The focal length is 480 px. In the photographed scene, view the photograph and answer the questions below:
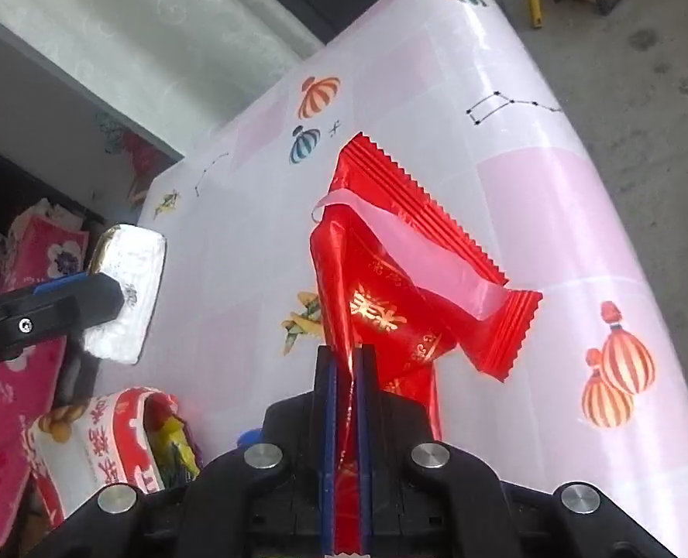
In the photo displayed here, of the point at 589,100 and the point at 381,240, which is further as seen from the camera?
the point at 589,100

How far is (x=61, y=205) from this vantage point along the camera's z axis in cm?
212.9

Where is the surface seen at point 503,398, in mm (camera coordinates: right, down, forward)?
(71, 55, 201)

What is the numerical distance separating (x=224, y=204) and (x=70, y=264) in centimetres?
200.8

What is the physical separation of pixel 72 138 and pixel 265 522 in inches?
87.79

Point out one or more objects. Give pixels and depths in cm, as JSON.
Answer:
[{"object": "table", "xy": [570, 216], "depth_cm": 22.3}, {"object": "red snack wrapper", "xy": [400, 279], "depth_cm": 12.6}]

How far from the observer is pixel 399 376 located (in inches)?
5.13

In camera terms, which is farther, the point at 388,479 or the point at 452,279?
the point at 452,279

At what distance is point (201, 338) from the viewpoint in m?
0.41

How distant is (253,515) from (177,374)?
1.231 feet

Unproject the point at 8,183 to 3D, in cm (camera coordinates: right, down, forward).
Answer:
(-177.8, -46.8, 202.3)

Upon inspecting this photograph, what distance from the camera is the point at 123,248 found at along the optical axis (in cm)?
17.0

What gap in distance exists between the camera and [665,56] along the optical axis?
68.5cm

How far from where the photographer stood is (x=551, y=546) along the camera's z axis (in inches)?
2.47

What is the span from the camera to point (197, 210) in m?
0.55

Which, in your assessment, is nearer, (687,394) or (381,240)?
(381,240)

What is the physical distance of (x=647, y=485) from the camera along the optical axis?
0.14 meters

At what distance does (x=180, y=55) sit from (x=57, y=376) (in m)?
1.71
